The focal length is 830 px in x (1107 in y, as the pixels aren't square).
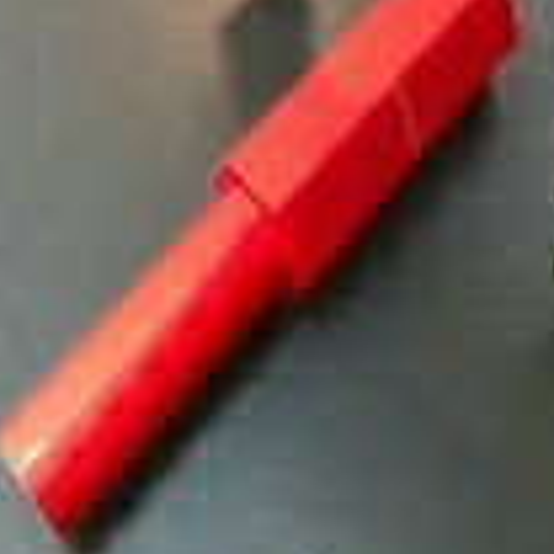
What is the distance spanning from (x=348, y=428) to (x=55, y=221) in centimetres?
6.1

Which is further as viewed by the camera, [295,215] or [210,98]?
[210,98]

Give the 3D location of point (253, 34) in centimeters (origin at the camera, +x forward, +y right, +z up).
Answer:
(16.8, -0.5, 3.7)

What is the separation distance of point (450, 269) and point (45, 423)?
67 mm

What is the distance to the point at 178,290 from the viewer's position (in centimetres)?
12.4

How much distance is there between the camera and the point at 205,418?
13.5 centimetres

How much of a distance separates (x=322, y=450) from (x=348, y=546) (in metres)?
0.012

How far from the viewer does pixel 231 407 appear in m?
0.135

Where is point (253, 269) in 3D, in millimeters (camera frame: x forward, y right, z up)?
(127, -3, 1)

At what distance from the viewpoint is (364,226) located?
0.146m

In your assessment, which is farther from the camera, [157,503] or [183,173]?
[183,173]

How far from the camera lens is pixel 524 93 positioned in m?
0.155

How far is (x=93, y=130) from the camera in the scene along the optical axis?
6.38 inches

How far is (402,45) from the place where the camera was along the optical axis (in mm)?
135

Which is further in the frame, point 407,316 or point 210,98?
point 210,98

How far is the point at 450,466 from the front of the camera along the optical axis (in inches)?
4.98

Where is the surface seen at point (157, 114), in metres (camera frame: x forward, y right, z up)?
(0.162, -0.023, 0.023)

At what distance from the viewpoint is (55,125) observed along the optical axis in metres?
0.163

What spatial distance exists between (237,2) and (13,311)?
6.5 cm

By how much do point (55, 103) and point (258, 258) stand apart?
60mm
